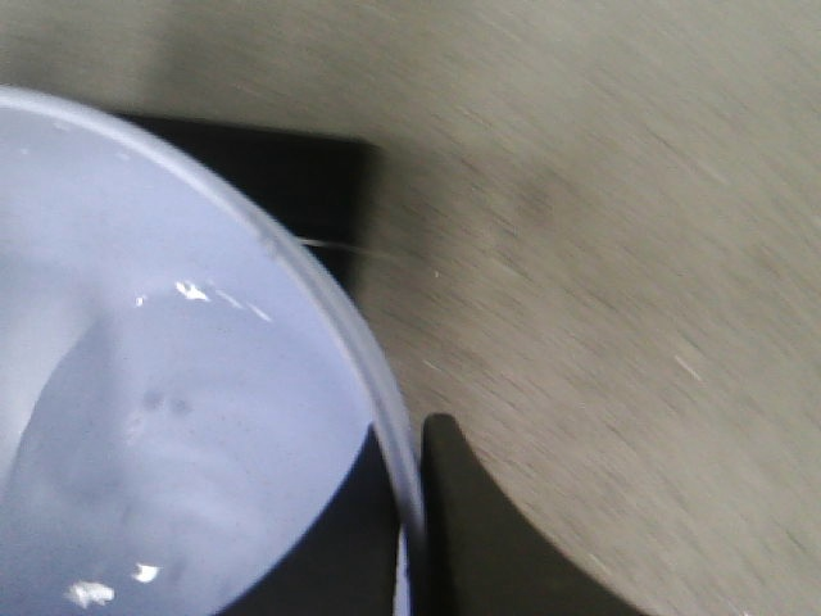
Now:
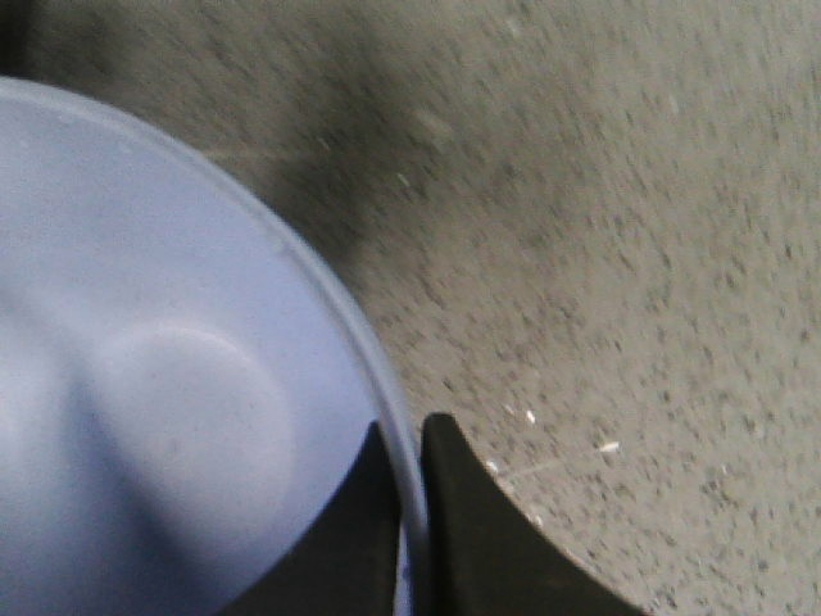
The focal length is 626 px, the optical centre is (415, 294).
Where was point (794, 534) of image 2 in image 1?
out of view
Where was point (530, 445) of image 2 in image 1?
out of view
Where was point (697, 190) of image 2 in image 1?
out of view
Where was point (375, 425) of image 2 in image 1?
on the gripper
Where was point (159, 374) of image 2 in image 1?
hidden
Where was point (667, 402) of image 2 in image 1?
out of view
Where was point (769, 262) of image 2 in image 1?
out of view
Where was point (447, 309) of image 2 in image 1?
[691, 513]
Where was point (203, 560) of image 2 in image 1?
out of view
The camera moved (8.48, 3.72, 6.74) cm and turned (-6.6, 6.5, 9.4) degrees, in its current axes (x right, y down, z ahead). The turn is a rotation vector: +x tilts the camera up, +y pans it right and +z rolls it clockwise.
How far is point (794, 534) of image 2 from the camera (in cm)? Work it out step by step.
Same point in image 1: out of view, so can't triangulate
Estimated depth ≈ 20.5 cm
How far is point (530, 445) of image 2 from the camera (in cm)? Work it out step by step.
Same point in image 1: out of view, so can't triangulate
Estimated depth ≈ 21.3 cm
